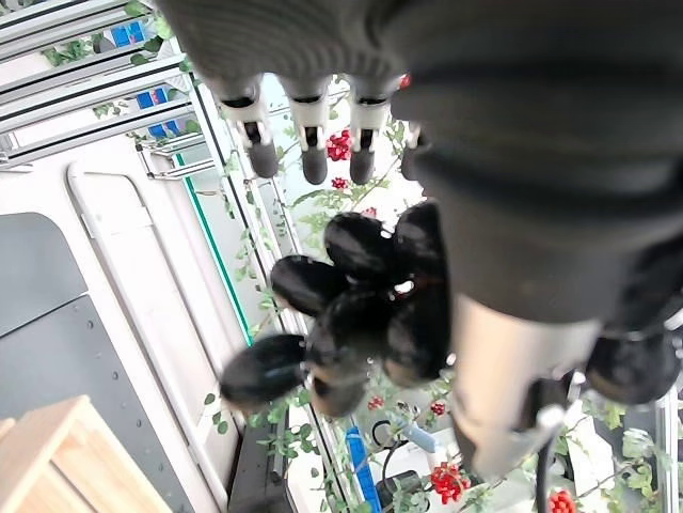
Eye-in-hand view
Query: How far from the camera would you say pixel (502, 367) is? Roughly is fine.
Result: The camera is 70 mm from pixel (502, 367).
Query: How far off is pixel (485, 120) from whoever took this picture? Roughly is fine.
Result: Maybe 51 mm.
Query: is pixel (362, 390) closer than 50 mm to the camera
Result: Nope
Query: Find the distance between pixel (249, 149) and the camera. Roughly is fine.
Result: Roughly 156 mm.
